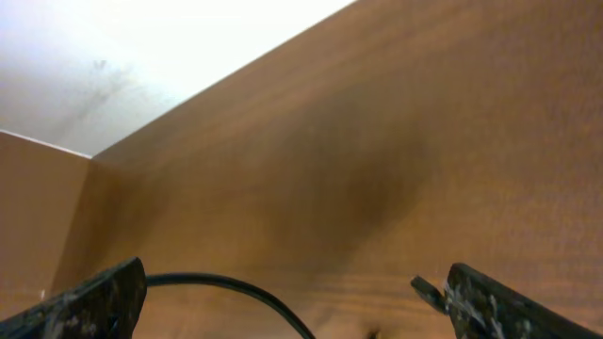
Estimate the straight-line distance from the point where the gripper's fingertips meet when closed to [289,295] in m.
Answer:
0.288

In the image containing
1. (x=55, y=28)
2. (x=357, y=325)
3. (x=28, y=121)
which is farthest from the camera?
(x=28, y=121)

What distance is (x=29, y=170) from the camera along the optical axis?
2.943ft

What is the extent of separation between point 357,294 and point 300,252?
88 mm

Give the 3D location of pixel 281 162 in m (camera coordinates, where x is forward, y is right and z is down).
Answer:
(0.442, -0.026, -0.008)

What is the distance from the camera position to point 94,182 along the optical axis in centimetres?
93.1

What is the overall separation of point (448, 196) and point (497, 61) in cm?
14.2

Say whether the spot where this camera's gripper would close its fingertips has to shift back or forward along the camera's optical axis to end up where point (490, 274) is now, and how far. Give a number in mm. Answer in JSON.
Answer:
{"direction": "forward", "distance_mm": 151}

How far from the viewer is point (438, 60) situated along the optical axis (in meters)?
0.338

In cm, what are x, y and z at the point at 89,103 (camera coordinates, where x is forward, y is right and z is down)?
(73.1, -50.4, -15.7)

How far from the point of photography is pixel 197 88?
0.669 meters

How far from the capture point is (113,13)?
1.615 ft

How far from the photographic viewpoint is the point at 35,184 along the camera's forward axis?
898mm

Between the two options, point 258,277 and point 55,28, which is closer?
point 258,277

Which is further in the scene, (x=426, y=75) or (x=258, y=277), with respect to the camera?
(x=258, y=277)

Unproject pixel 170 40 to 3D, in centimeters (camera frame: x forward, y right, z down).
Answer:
(54.2, -23.0, -22.8)

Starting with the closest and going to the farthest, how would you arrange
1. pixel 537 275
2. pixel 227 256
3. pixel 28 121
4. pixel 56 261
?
pixel 537 275 < pixel 227 256 < pixel 28 121 < pixel 56 261

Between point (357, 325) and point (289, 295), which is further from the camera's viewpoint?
point (289, 295)

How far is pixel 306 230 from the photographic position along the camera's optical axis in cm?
37.5

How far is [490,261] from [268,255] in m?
0.252

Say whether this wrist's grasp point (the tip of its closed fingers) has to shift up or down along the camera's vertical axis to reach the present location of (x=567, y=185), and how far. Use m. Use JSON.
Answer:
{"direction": "up", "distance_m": 0.021}

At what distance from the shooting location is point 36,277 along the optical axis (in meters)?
0.847

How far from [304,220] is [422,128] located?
17.4 cm

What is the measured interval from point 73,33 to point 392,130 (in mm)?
570

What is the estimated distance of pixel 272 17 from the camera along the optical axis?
491mm

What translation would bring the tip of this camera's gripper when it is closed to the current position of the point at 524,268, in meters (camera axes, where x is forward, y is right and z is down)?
(0.139, 0.174, 0.043)

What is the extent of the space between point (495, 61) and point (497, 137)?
0.082 metres
